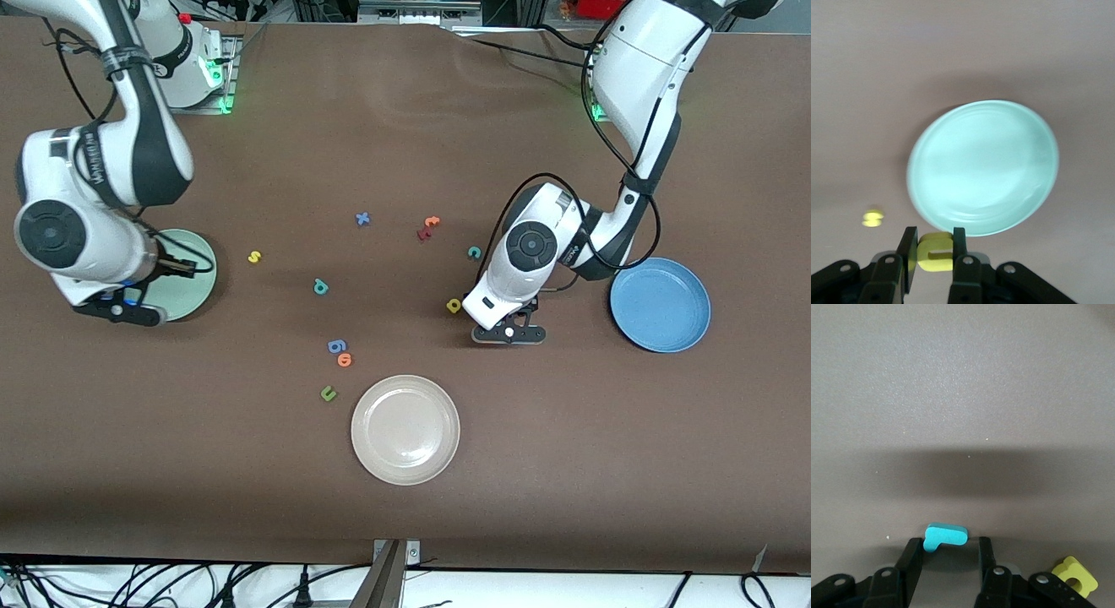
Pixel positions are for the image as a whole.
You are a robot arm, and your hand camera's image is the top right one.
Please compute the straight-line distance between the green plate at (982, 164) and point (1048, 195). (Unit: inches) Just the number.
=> 4.9
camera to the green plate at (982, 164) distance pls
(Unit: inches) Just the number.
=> 13.3
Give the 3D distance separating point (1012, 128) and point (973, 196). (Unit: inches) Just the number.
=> 4.4
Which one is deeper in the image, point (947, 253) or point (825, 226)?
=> point (825, 226)
